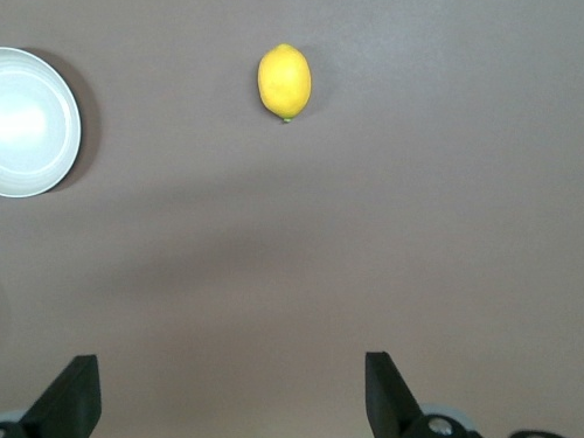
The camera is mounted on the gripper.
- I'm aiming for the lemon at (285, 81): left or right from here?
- Right.
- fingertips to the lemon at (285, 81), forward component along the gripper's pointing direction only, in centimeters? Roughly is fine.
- 38 cm.
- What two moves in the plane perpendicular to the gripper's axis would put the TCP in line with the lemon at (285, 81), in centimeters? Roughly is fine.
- Right by 4 cm; up by 15 cm.
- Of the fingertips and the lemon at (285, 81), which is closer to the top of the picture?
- The lemon at (285, 81).
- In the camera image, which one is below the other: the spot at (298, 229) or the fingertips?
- The fingertips.
